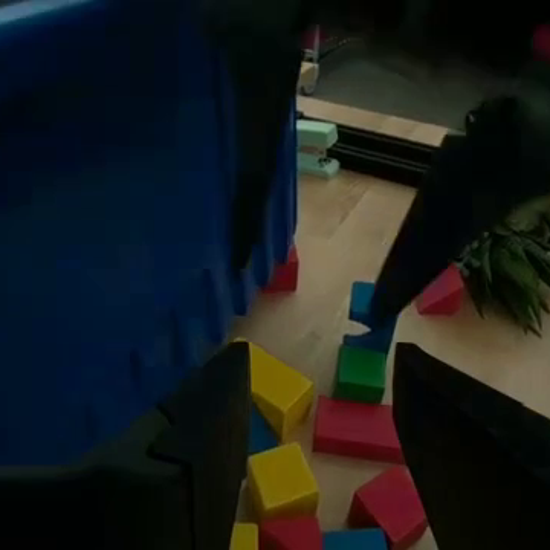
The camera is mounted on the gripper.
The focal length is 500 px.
**Question:** Would you say the yellow block @ [284, 494] is closer to the viewer than the small toy plant, or farther from the viewer?
**Answer:** Closer.

**Question:** Say whether the small toy plant appears up or down from the yellow block @ [284, 494] in the image.
**Answer:** Up.

**Question:** Which way along the image's horizontal axis does the small toy plant need to go to meet the yellow block @ [284, 494]? Reply with left or right.
**Answer:** Left.

